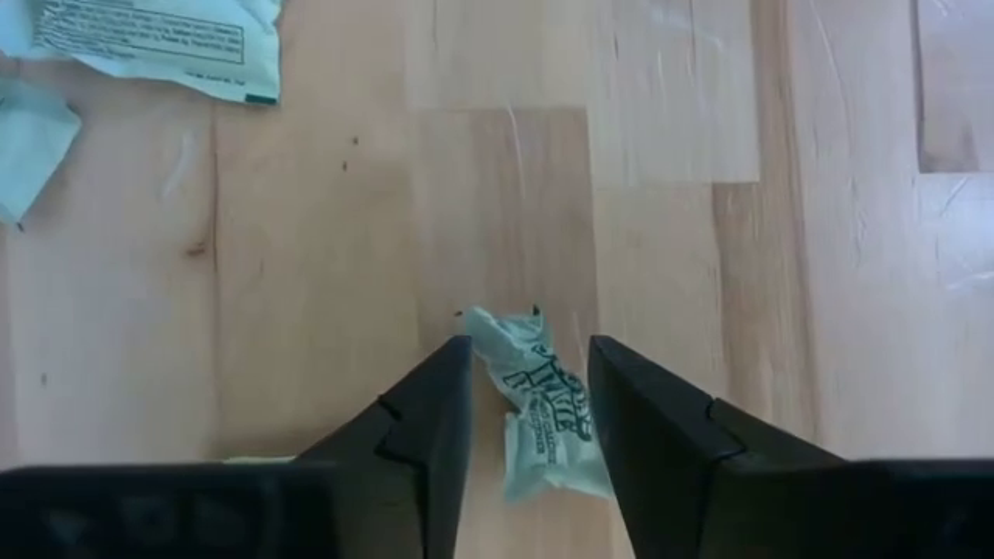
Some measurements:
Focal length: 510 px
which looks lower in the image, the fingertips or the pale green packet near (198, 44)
the fingertips
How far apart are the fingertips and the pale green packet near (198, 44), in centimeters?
10.2
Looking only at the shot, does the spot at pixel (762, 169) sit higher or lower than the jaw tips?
higher
